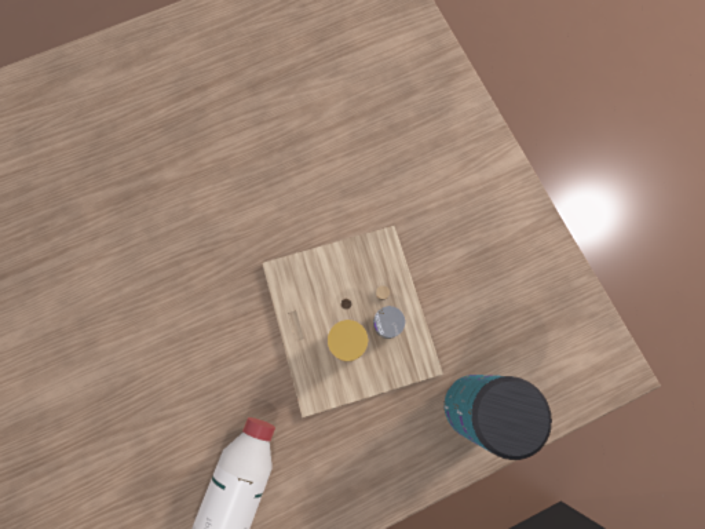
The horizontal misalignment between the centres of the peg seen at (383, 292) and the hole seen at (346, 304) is 4.2 centimeters.
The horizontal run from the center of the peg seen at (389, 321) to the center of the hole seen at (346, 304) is 5.1 centimeters.
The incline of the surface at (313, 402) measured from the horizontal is 0°.
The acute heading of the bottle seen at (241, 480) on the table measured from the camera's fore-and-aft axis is 18°.
